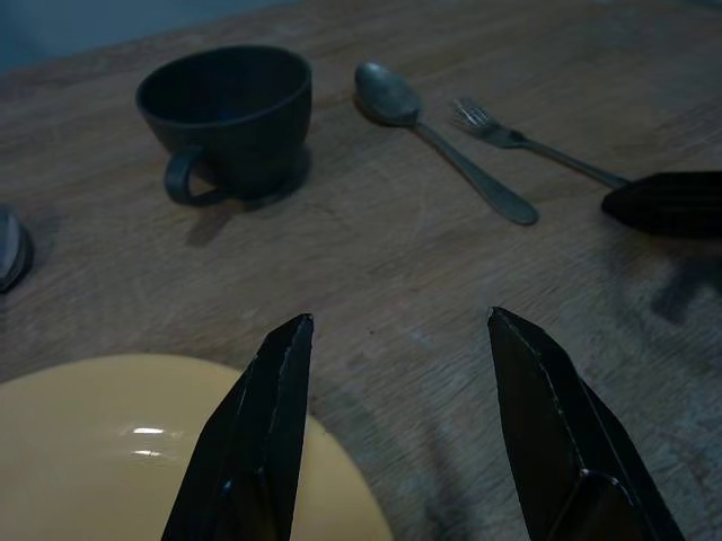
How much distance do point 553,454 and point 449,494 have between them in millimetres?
114

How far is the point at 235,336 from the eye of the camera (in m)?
0.226

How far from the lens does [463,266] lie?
0.816ft

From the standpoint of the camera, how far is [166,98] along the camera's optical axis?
0.918 feet

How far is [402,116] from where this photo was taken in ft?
1.126

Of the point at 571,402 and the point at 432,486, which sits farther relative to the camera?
the point at 432,486

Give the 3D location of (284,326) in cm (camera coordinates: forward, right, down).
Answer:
(9.8, -1.7, 1.2)

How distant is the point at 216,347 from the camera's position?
222 mm

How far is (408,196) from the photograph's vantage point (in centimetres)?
29.1

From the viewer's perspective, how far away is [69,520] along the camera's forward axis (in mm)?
168

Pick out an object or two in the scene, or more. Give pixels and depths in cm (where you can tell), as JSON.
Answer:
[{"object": "round yellow plate", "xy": [135, 462], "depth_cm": 17.8}, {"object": "dark grey cup", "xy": [231, 118]}]

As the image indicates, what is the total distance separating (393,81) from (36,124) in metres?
0.303

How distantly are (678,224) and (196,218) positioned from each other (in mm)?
273

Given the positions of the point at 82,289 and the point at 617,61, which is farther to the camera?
the point at 617,61

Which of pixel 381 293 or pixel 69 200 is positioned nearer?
pixel 381 293

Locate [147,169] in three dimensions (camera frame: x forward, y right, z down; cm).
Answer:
(33.0, -15.5, -7.1)

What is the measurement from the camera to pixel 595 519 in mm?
66

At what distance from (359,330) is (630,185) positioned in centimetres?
17.4
